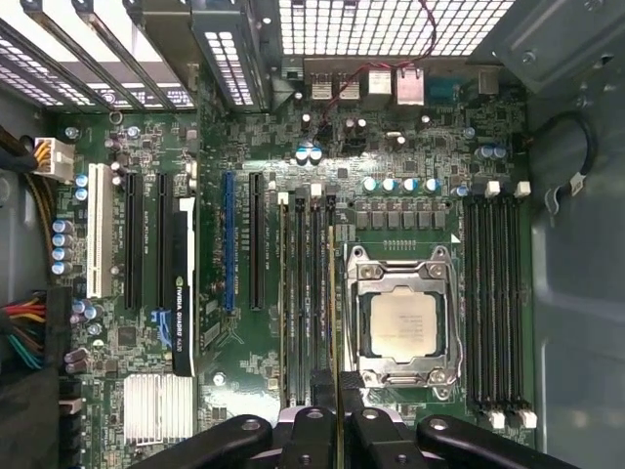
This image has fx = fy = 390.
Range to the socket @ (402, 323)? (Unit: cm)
About 25.2 cm from the camera.
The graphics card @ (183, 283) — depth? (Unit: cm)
I'd say 18.9 cm.
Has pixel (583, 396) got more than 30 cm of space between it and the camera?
No.
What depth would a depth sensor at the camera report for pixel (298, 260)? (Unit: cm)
About 25.8 cm.
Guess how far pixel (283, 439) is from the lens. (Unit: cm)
It's roughly 10.8 cm from the lens.
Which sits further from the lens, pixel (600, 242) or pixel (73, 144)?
Pixel (73, 144), by depth.
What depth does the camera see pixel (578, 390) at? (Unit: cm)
Roughly 22.2 cm from the viewpoint.
